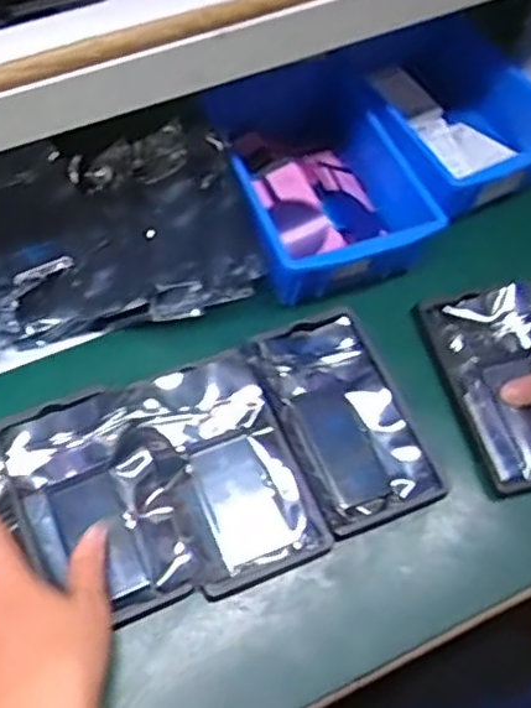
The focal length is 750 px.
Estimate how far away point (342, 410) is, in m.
0.538
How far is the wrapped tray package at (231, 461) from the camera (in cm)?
52.3
